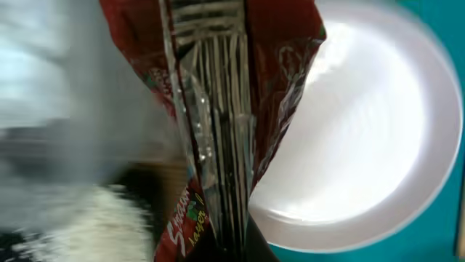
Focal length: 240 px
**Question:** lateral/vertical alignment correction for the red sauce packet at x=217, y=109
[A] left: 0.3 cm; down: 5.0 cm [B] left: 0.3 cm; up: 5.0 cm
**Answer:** [B] left: 0.3 cm; up: 5.0 cm

